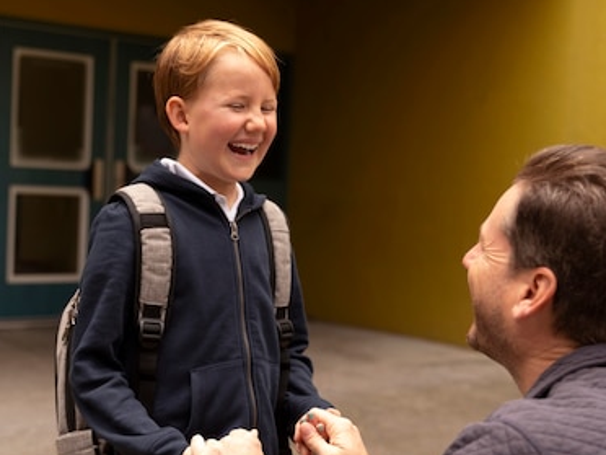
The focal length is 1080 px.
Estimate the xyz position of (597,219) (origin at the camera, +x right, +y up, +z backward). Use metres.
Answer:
(0.33, 0.01, -1.23)

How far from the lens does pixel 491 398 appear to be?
20.0 ft

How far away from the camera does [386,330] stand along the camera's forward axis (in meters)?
8.31

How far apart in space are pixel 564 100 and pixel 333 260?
2519 mm

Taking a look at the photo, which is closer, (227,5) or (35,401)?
(35,401)

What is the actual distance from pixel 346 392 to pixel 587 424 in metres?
4.95

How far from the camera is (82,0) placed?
7.90 meters

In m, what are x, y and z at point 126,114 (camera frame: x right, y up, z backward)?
(-1.35, 0.86, -8.22)

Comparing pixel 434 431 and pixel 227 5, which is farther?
pixel 227 5

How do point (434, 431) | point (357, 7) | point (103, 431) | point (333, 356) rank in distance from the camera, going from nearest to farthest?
point (103, 431) → point (434, 431) → point (333, 356) → point (357, 7)

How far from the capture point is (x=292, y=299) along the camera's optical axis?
2.21 metres

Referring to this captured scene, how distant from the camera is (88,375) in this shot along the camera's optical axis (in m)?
1.82

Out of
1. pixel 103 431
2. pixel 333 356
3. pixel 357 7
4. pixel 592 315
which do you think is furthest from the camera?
pixel 357 7

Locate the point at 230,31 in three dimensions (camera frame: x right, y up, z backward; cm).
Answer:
(-13, 36, -199)

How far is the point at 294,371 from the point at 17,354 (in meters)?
4.92

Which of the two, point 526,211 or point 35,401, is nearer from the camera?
point 526,211

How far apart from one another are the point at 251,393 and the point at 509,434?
34.8 inches

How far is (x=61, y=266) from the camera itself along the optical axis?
8.03 metres

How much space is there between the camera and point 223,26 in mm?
1992

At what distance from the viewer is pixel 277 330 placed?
206 centimetres

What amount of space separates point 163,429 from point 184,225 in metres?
0.38

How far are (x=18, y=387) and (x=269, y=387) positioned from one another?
4074 millimetres

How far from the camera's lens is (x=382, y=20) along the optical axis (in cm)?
840
